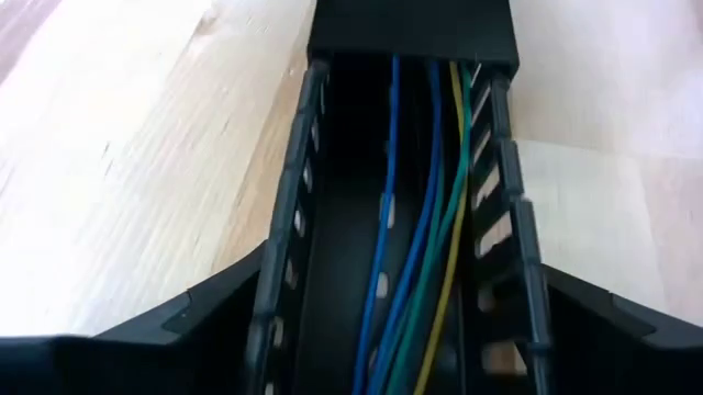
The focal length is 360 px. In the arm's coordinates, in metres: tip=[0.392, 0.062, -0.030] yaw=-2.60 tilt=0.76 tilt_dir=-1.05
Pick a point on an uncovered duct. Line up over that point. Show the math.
Uncovered duct: at (288, 219)
Going straight down, the gripper lands at: (385, 267)
Offset right in the image ≈ -0.026 m
Offset up in the image ≈ 0.002 m
Image right, in the arm's axes = (cos(yaw), sin(yaw)) = (cos(-2.60), sin(-2.60)) = (-0.857, -0.516)
Image up, in the arm's axes = (-sin(yaw), cos(yaw)) = (0.516, -0.857)
Move = offset right × image right + offset up × image up = -0.026 × (-0.857, -0.516) + 0.002 × (0.516, -0.857) = (0.023, 0.012) m
New position = tip + move = (0.392, 0.062) + (0.023, 0.012) = (0.415, 0.074) m
Length of the move = √(0.023² + 0.012²) = 0.026 m
Lined up to begin with (within 0.02 m)? 0.026 ≥ 0.02, so no
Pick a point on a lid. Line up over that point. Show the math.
Lid: at (412, 32)
Going straight down, the gripper lands at: (385, 267)
Offset right in the image ≈ 0.005 m
Offset up in the image ≈ 0.055 m
Image right, in the arm's axes = (cos(yaw), sin(yaw)) = (cos(-2.60), sin(-2.60)) = (-0.857, -0.516)
Image up, in the arm's axes = (-sin(yaw), cos(yaw)) = (0.516, -0.857)
Move = offset right × image right + offset up × image up = 0.005 × (-0.857, -0.516) + 0.055 × (0.516, -0.857) = (0.024, -0.050) m
New position = tip + move = (0.392, 0.062) + (0.024, -0.050) = (0.416, 0.012) m
Length of the move = √(0.024² + (-0.050)²) = 0.055 m
Lined up to begin with (within 0.02 m)? 0.055 ≥ 0.02, so no
